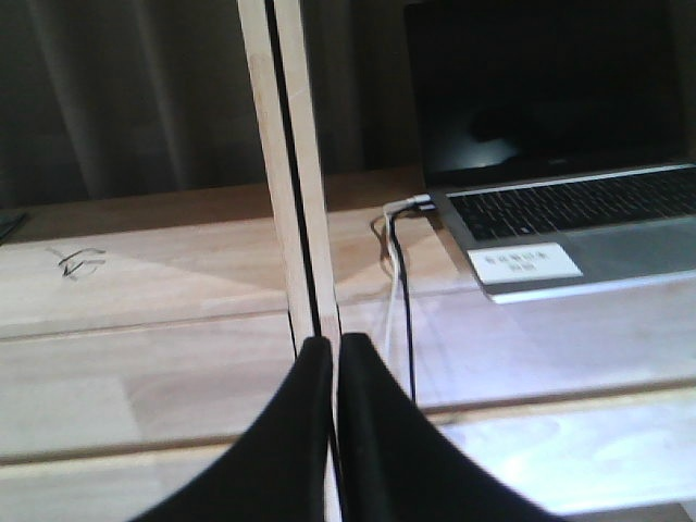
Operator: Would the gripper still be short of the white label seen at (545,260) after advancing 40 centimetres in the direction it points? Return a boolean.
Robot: False
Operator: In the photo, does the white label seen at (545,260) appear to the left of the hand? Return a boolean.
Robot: False
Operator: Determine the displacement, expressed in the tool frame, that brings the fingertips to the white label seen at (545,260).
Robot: Right 18.3 centimetres; down 11.4 centimetres; forward 31.5 centimetres
